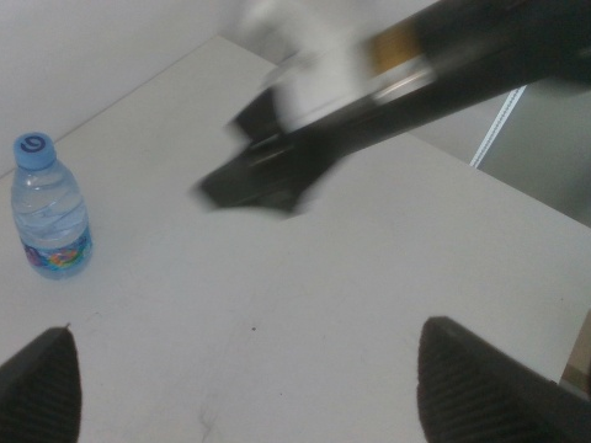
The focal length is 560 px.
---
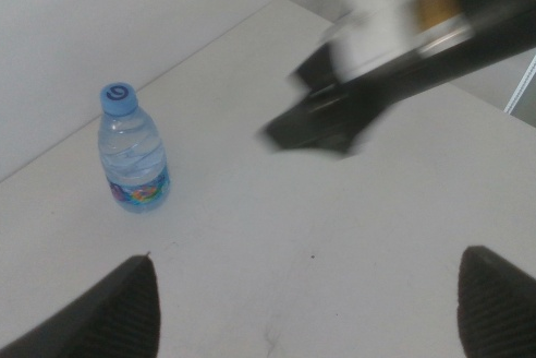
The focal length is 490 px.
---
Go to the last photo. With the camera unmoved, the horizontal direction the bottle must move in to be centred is right.
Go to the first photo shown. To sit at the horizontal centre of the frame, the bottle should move right.
